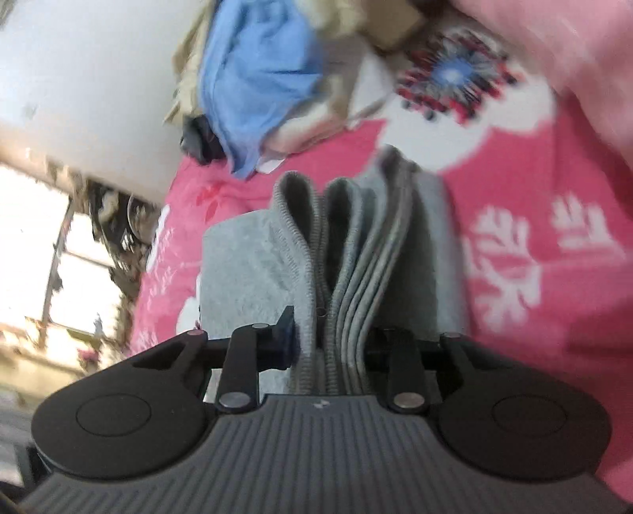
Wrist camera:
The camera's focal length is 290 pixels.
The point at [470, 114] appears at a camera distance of 19cm.
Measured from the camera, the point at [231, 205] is 42cm away.
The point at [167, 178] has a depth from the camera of 159cm.
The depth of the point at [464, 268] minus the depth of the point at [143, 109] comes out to -114cm.
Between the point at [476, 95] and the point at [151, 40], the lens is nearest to the point at [476, 95].
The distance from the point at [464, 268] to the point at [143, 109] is 177cm.
